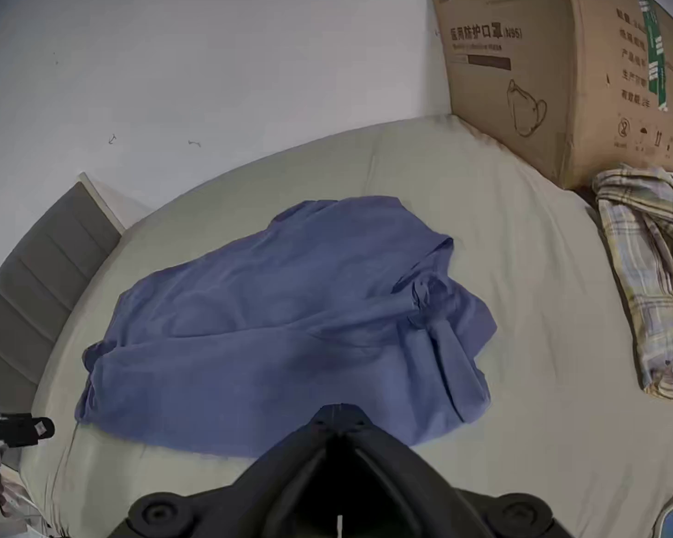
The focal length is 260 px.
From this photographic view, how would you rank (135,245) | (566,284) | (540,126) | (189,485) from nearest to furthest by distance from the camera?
(189,485) → (566,284) → (540,126) → (135,245)

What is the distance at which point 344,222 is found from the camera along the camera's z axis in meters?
0.376

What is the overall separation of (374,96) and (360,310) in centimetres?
82.1

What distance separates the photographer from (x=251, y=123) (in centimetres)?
81.3

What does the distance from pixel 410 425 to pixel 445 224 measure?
0.269m

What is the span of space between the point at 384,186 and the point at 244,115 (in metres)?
0.649

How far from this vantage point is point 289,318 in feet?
0.939

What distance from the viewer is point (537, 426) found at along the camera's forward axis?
146 mm

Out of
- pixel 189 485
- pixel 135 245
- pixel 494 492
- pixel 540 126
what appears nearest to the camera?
pixel 494 492

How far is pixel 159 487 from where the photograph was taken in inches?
6.91

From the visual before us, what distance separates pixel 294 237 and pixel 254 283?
93 millimetres

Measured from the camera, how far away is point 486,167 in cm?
43.9

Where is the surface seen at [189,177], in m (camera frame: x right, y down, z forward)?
(-0.591, -0.384, 0.923)

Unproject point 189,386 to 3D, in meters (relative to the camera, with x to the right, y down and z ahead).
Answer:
(-0.175, 0.134, 0.255)

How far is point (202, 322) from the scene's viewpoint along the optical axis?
12.64 inches

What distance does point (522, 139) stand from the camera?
1.446 ft

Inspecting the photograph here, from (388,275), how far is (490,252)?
0.136 meters

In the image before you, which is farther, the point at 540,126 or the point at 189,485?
the point at 540,126

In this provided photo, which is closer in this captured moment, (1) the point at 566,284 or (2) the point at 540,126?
(1) the point at 566,284

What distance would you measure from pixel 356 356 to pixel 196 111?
979mm

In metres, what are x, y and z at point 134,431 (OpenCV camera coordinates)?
(-0.271, 0.205, 0.231)

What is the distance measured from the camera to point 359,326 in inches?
10.03

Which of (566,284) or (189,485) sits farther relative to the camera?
(566,284)
